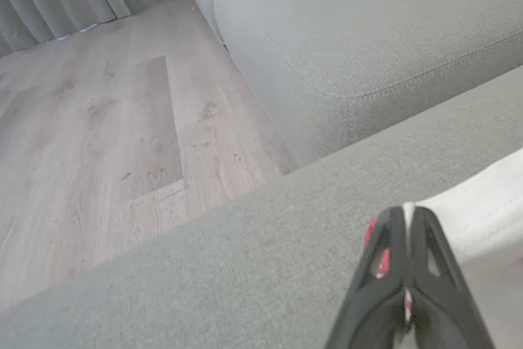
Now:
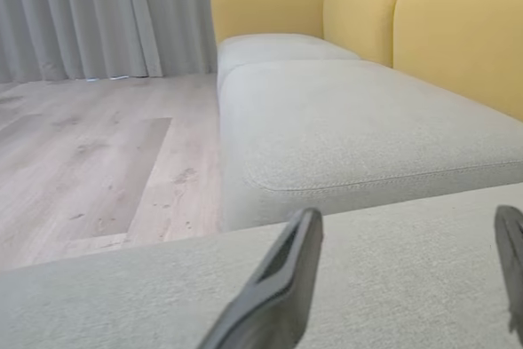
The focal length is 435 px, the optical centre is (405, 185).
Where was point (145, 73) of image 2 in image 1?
[112, 15]
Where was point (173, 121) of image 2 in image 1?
[167, 58]
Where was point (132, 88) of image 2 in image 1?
[108, 35]
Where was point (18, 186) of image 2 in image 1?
[53, 163]
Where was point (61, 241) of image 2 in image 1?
[124, 202]
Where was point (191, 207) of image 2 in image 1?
[230, 139]
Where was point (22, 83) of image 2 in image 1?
out of view
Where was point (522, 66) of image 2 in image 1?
out of view
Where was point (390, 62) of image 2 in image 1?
out of view
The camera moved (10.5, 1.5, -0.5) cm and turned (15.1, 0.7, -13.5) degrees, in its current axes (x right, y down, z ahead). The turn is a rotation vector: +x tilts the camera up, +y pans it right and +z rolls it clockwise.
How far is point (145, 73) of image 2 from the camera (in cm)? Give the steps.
In image 1: (112, 15)
Lens distortion: too large to triangulate
Depth: about 310.6 cm
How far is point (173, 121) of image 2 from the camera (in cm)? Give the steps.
In image 1: (167, 58)
Lens distortion: small
With the camera's turn undone = (167, 58) rotated by (-15.1, -0.7, 13.5) degrees = (195, 125)
Shift in x = 195 - 173 = 22 px
Pixels from centre = 195 - 405 = -210 px
Depth = (focal length * move right - pixels from centre * move ahead) / shift = (435 * 10.5 - (-210) * (-0.5)) / 22 = (4567.5 - 105) / 22 = 4462.5 / 22 = 202.8 cm
